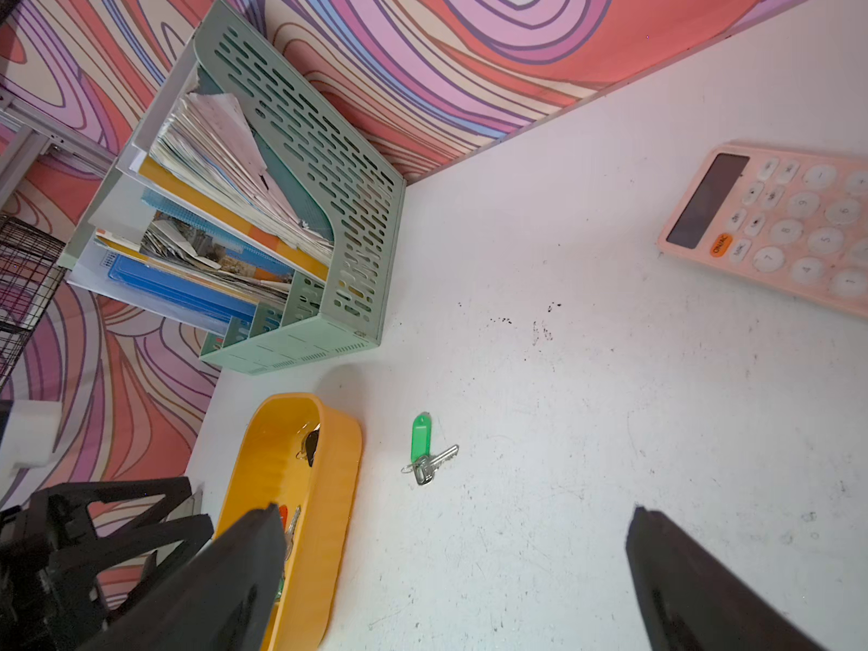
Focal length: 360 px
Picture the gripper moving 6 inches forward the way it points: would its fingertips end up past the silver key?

no

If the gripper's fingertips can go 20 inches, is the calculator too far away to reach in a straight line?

no

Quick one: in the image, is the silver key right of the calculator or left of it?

left

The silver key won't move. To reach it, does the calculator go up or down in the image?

down

